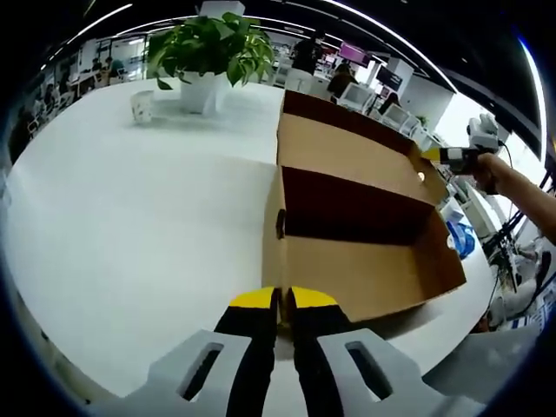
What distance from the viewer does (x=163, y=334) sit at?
121mm

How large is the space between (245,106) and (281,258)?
0.571 metres

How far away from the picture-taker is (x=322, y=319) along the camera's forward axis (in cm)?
7.4

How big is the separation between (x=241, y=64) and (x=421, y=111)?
6.648m

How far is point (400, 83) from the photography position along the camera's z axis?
8.563 ft

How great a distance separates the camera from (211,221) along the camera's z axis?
0.231 metres

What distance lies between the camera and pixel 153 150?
0.288 meters

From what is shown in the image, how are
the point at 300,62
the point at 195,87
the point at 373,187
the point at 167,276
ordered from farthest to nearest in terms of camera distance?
the point at 300,62, the point at 195,87, the point at 373,187, the point at 167,276

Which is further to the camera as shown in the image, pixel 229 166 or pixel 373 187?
pixel 229 166

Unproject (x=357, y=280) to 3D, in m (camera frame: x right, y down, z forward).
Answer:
(0.092, 0.093, 0.206)

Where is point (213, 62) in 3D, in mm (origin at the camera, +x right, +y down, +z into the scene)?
(-165, -332, 303)

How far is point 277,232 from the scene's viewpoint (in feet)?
0.476

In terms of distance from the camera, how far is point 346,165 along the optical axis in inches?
9.83

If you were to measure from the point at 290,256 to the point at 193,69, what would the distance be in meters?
0.449

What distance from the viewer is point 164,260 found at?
0.574 ft

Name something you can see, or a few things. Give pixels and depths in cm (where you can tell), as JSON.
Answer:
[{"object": "potted plant", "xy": [208, 53]}, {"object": "box", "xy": [360, 204], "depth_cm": 22.0}, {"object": "white table", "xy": [130, 226], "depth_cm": 18.3}]

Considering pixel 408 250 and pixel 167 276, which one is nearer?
pixel 167 276

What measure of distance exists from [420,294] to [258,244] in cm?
27.0
